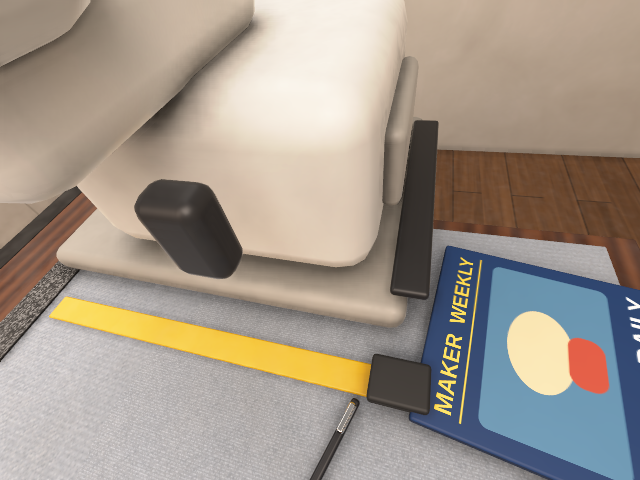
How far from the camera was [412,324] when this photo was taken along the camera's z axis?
43.3cm

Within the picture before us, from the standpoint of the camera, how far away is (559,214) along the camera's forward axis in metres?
1.463

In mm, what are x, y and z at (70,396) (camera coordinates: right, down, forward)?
(-342, 214, 428)

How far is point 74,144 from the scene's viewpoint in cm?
19.7

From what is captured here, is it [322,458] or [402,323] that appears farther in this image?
[402,323]

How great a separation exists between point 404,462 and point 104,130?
0.414 meters

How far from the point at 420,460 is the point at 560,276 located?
1.013ft

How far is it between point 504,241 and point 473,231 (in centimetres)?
4.9

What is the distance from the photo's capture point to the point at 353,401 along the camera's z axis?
1.218 ft

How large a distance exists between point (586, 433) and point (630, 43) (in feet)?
5.703

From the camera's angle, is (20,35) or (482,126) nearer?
(20,35)

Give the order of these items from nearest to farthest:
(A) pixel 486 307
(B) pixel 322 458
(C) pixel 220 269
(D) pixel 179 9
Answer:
(C) pixel 220 269 < (D) pixel 179 9 < (B) pixel 322 458 < (A) pixel 486 307

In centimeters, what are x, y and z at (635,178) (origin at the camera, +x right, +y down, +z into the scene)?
(156.2, -30.4, 154.6)

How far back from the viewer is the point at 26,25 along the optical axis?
0.145 meters

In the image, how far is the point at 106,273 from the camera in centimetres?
54.7

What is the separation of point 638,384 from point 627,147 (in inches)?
73.91

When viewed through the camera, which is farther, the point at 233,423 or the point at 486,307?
the point at 486,307

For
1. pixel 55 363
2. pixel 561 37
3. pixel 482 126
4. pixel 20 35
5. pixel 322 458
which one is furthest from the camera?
pixel 482 126

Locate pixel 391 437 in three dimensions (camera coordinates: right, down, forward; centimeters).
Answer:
(8.1, 22.3, 35.2)

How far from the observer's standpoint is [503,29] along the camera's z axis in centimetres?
137.0

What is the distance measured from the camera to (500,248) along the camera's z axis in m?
0.494

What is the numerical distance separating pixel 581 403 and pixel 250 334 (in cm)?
40.2

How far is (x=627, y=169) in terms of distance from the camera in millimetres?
1591
